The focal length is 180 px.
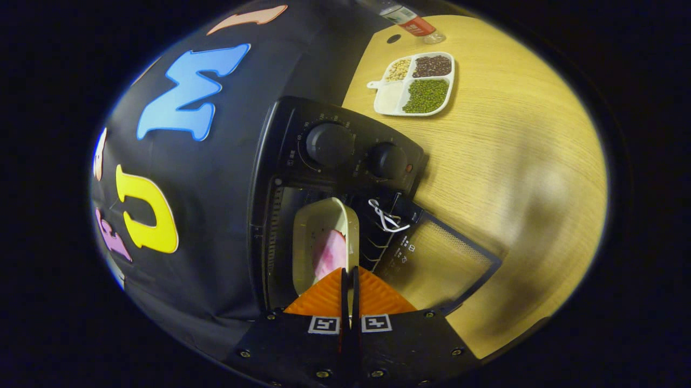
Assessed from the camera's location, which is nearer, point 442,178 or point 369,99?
point 442,178

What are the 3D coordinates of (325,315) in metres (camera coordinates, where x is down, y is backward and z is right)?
(0.072, -0.072, -0.011)

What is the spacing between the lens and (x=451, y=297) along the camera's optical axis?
0.13m

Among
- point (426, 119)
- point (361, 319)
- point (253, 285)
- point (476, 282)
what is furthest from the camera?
point (426, 119)

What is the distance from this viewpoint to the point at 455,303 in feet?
0.39

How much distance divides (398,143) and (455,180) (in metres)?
0.09

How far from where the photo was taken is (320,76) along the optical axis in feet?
1.11

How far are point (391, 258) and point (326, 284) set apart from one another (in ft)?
0.38

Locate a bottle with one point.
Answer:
(410, 21)

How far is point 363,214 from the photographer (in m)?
0.20

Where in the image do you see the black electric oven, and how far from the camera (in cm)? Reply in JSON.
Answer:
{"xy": [334, 145], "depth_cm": 12.2}

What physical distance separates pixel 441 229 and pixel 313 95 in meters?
0.43

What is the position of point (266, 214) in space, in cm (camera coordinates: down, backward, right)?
(1.6, -13.2, -6.6)

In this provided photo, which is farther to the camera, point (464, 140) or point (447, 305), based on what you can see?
point (464, 140)

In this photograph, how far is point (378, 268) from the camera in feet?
0.71

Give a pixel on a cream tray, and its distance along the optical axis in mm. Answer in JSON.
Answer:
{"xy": [318, 226], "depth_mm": 181}

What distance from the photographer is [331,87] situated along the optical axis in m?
0.37

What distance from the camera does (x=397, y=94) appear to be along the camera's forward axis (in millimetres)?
230

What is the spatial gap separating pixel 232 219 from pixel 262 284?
1.049 ft

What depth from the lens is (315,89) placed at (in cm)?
35.3

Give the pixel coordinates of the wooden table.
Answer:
[513,161]
